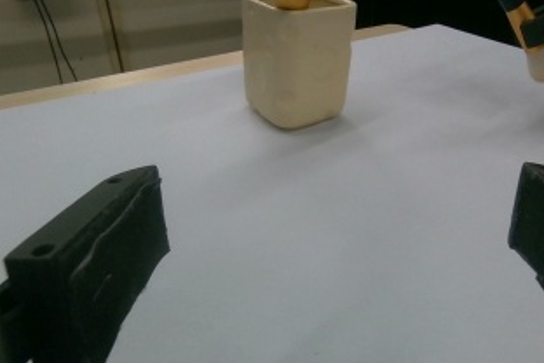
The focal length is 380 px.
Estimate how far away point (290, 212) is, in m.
0.260
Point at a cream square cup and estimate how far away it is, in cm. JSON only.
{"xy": [295, 39], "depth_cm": 30.0}
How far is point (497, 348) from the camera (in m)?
0.184
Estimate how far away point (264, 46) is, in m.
0.316
